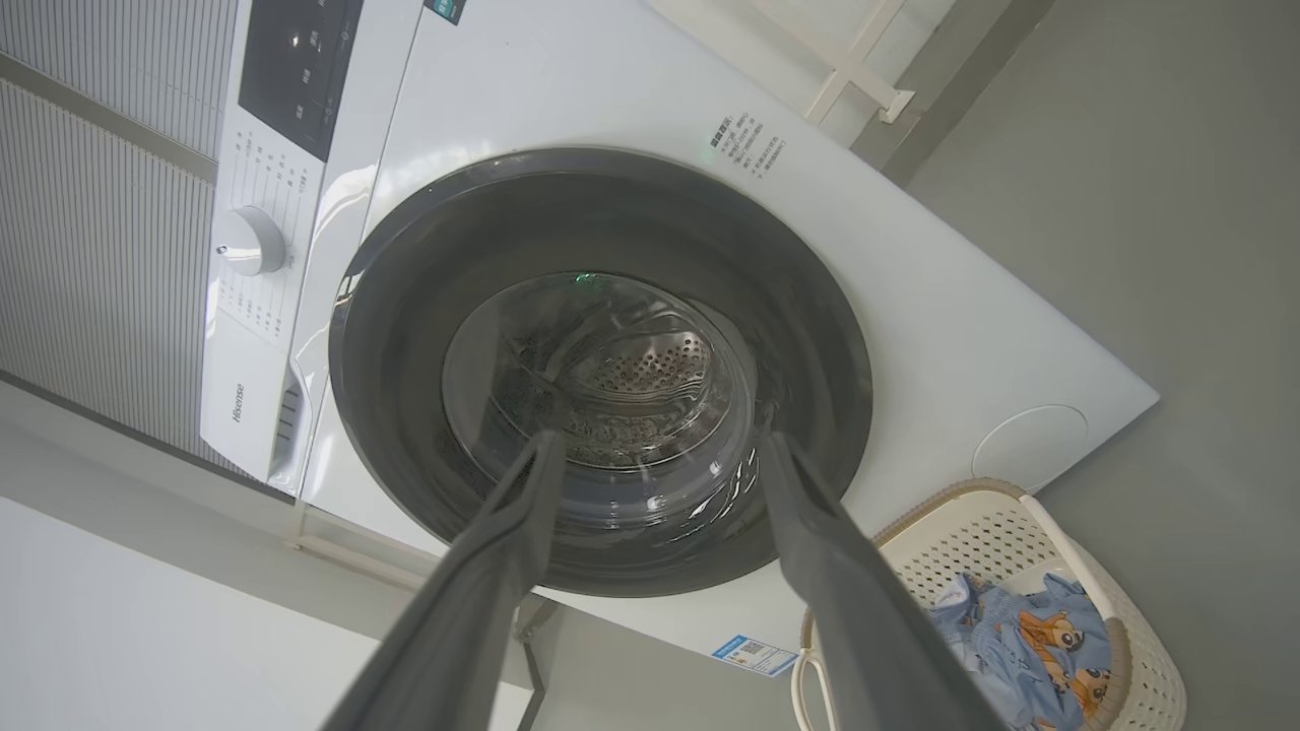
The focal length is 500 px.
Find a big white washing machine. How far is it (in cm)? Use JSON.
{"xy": [548, 240], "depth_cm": 36.9}
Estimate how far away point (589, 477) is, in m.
0.591
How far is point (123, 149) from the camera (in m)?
1.212
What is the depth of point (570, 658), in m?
1.591
